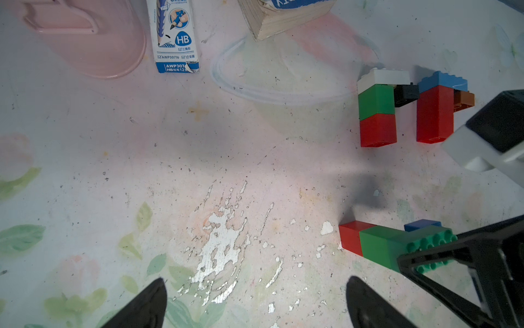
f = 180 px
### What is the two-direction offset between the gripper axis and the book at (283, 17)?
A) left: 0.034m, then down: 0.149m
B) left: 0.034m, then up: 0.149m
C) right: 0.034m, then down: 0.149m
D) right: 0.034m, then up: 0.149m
D)

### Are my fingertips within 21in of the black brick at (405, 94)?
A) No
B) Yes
B)

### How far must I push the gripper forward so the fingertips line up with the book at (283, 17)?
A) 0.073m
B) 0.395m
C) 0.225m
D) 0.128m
C)

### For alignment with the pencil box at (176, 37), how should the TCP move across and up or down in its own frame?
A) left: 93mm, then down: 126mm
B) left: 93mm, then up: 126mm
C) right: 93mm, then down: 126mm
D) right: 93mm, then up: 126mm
B)

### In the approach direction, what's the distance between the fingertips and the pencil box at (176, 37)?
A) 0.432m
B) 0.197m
B)

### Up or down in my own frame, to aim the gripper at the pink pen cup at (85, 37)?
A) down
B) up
B)

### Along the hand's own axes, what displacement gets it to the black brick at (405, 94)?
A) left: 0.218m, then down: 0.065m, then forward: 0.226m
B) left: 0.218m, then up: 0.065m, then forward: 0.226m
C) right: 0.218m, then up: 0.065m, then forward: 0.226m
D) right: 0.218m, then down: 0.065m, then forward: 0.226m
C)

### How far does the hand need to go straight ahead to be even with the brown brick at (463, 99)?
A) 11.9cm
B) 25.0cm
B)

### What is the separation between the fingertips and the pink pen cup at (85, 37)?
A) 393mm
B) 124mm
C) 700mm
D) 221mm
D)

